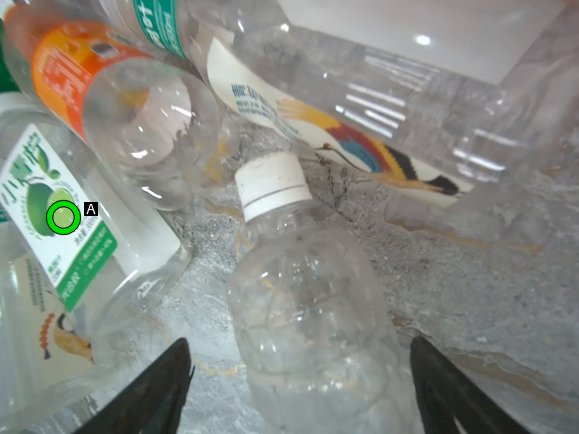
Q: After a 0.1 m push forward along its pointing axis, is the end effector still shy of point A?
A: No
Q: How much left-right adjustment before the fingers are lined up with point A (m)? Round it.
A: 0.13 m to the left
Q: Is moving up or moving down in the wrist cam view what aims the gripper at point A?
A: Up
